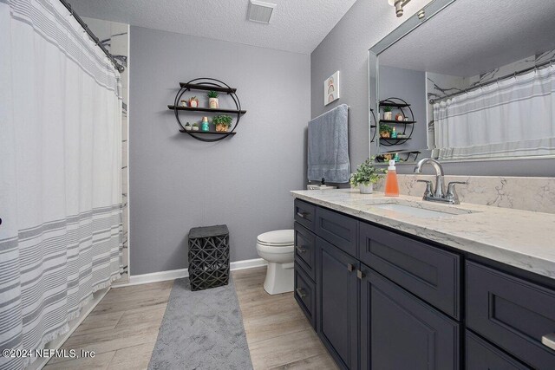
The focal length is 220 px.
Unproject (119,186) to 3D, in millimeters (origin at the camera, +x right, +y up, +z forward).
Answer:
(-1324, -15, 1835)

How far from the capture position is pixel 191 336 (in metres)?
1.32

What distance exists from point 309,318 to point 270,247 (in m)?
0.56

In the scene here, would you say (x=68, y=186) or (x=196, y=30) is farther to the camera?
(x=196, y=30)

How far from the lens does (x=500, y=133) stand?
0.90 meters

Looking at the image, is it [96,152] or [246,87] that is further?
[246,87]

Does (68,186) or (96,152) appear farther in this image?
(96,152)

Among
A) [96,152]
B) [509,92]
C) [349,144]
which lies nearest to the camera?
[509,92]

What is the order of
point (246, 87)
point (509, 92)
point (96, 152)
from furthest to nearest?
1. point (246, 87)
2. point (96, 152)
3. point (509, 92)

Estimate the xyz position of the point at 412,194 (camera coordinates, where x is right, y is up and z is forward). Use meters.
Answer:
(0.80, -0.06, 1.30)

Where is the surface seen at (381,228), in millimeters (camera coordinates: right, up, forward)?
(365, -151, 765)

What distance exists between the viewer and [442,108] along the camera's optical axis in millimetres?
1120

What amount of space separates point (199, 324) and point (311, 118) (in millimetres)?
2159

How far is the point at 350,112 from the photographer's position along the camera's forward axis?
182 cm

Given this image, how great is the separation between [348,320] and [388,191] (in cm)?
76

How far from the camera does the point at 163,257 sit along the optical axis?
2070 mm

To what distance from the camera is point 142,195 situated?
2.02 m

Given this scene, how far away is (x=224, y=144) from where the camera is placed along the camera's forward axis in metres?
2.20

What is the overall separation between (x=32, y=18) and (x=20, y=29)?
97 mm

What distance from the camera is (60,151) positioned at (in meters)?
1.11

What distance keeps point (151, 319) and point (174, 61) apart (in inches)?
84.9

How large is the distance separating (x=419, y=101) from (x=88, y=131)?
203 cm

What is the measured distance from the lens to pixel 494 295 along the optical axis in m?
0.45
